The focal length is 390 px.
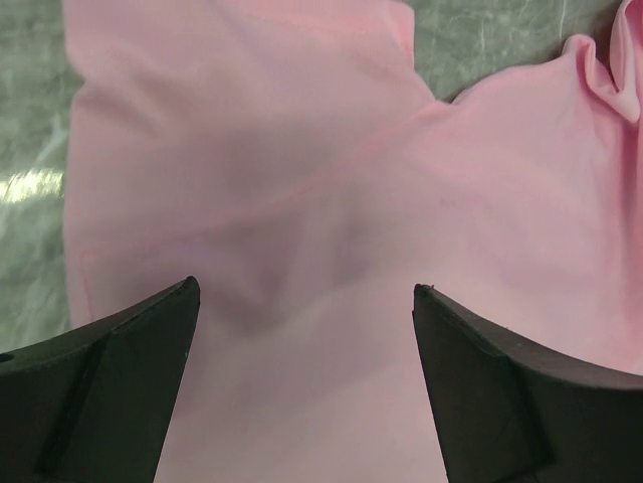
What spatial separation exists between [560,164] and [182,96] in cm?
25.7

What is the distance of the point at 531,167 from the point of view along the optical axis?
0.872 ft

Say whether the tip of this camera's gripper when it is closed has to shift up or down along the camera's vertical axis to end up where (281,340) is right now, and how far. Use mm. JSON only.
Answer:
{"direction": "down", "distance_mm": 30}

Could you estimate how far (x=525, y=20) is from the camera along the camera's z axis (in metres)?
0.246

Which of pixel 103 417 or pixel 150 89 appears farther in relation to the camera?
pixel 150 89

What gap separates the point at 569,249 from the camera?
29.7 cm

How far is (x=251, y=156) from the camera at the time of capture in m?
0.177

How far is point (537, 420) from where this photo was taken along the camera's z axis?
64 millimetres

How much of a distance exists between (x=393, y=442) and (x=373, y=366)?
5.5 centimetres

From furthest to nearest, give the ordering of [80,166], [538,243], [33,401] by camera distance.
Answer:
1. [538,243]
2. [80,166]
3. [33,401]

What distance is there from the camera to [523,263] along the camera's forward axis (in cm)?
27.4

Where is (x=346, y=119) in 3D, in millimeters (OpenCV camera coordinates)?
(13, -62, 197)

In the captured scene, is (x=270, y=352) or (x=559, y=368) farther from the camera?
(x=270, y=352)

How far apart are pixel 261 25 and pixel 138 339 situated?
14.2cm

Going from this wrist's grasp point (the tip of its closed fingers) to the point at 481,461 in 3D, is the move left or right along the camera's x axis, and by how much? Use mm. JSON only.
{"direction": "right", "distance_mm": 41}

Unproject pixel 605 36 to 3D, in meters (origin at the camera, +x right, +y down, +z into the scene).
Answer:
(0.209, -0.152, 0.285)

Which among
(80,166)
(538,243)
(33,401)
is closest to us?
(33,401)

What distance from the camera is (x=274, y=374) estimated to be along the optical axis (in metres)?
0.196

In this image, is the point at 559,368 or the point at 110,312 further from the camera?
the point at 110,312

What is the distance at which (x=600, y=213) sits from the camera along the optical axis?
0.311 metres

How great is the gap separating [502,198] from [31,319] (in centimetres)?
25.9

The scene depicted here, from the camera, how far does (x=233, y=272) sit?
0.591 feet

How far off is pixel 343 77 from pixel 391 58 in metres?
0.032

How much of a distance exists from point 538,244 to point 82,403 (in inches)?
11.31

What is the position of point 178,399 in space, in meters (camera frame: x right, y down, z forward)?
(-0.064, 0.070, 0.176)

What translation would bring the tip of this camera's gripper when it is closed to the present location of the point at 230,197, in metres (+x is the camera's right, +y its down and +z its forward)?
(-0.034, -0.038, 0.026)

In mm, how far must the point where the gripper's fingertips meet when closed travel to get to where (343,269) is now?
60
